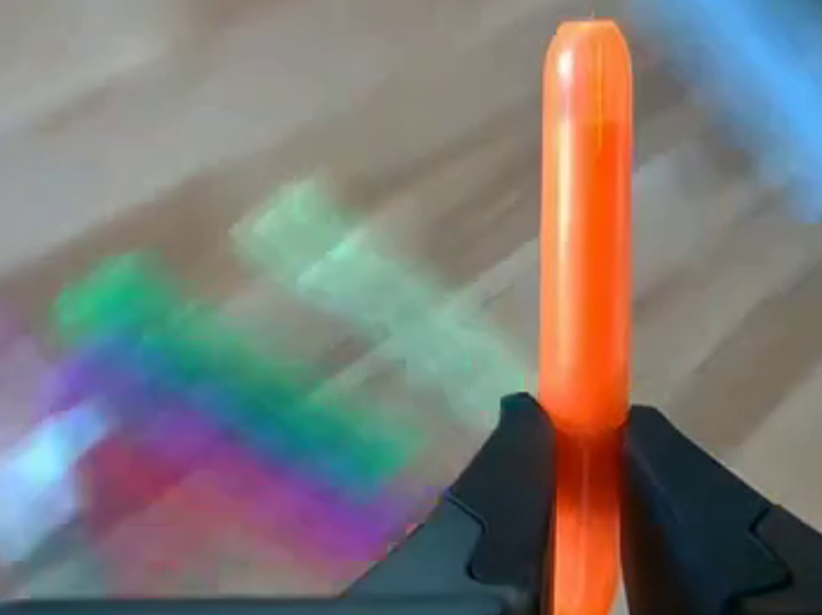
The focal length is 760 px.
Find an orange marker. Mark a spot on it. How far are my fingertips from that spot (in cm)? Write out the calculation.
Where the fingertips would meet: at (595, 447), depth ≈ 11.0 cm
Orange marker: at (590, 80), depth ≈ 9.0 cm
Ahead = object depth - fingertip depth = 9.0 - 11.0 = -2.0 cm
Right of the fingertips ≈ -0.2 cm
Down from the fingertips ≈ -4.7 cm
Straight-line distance = √(ahead² + right² + down²) = √((-2.0)² + (-0.2)² + (-4.7)²) = 5.1 cm
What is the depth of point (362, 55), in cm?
30.7
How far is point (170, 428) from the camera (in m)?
0.25
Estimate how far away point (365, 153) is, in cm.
30.0
